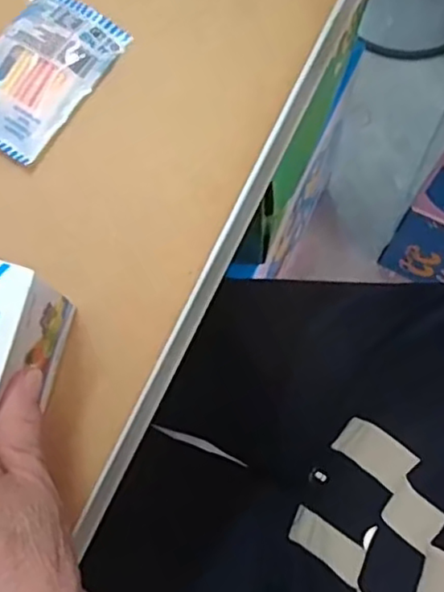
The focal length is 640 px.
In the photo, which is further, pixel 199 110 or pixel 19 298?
pixel 199 110

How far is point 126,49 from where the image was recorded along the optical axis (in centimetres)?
39.2

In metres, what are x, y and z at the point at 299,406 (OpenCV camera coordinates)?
(0.062, 0.089, 0.502)

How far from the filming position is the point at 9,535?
24.1cm

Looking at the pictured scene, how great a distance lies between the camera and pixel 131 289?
35.7cm

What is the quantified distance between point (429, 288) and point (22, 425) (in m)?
0.375

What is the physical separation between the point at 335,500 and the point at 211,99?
252mm

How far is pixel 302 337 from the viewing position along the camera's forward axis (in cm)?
52.8

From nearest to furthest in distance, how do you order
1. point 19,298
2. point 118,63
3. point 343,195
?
1. point 19,298
2. point 118,63
3. point 343,195

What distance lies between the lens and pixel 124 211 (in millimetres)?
369

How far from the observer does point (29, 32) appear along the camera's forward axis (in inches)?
15.37

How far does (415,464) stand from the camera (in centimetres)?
34.7

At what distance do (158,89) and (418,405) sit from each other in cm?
24.7

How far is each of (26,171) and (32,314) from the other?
0.117 metres

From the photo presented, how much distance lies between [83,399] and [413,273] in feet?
2.385

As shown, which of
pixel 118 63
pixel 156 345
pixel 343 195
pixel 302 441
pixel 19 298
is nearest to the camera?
pixel 19 298

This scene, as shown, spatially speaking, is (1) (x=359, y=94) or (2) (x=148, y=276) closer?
(2) (x=148, y=276)

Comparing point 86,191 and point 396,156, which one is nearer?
point 86,191

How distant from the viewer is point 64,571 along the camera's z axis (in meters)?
0.252

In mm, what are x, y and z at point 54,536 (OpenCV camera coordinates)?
(-68, 98, 257)

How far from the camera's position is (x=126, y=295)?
35.6 cm

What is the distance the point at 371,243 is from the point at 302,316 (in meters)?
0.536

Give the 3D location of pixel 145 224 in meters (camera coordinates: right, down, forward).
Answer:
(-0.043, -0.040, 0.367)
